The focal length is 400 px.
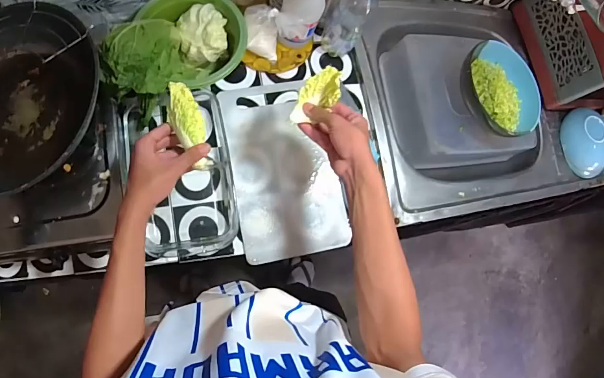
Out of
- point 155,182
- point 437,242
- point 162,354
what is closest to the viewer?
point 162,354

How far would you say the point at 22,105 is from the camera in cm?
51.2

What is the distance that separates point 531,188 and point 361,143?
0.596m

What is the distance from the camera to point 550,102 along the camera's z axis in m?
0.892

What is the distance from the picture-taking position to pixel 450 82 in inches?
31.83

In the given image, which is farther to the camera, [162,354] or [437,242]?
[437,242]

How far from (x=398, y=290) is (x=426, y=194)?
0.375 m

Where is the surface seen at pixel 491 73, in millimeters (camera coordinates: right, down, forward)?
(422, -247, 772)

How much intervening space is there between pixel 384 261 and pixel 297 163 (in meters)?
0.306

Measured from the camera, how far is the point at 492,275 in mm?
1781

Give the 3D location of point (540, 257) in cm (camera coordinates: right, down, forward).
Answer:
(134.5, 34.6, 189.9)

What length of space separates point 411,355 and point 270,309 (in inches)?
7.35

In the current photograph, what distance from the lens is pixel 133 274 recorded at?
45.1 centimetres

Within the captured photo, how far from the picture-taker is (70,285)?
4.514ft

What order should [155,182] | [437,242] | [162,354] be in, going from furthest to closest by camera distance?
[437,242] > [155,182] > [162,354]

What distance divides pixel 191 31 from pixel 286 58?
19.8 centimetres

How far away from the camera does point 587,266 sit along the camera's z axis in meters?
2.180

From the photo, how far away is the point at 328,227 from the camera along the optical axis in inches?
29.26

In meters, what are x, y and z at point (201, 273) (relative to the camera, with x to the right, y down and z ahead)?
(-0.366, 0.311, 1.416)

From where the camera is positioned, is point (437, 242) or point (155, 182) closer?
point (155, 182)

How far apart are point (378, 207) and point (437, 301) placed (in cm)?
138.2

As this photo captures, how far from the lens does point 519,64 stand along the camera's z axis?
0.781 metres
